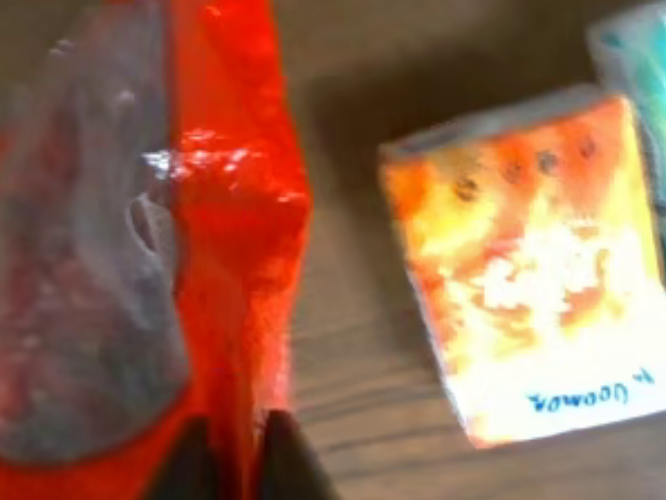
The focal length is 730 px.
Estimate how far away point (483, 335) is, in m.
0.163
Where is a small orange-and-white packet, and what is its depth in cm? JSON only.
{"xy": [514, 184], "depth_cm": 15.2}
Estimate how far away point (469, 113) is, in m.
0.180
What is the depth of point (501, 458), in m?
0.204
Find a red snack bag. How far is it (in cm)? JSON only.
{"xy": [144, 202], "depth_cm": 14.1}
